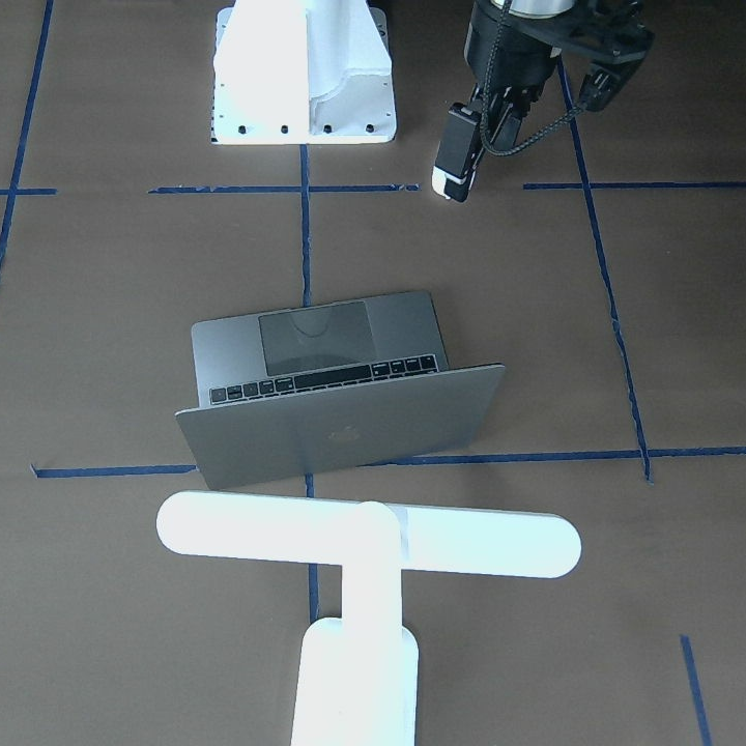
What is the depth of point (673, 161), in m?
1.054
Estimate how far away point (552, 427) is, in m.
0.870
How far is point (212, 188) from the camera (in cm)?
99.5
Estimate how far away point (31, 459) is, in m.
0.824
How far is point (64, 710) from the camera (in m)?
0.722
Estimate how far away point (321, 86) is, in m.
1.018
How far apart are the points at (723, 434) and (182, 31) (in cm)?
97.6
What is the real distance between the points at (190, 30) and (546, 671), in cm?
103.9
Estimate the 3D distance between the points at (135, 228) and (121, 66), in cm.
29.4
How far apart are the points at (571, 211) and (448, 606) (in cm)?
57.2
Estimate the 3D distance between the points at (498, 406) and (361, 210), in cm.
33.4
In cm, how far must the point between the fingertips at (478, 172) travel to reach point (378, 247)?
30.3
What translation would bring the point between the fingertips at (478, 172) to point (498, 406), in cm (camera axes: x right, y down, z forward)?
5.9, 22.9, 20.3
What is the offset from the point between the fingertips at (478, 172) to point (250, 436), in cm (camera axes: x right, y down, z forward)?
-21.7, 25.0, 1.3
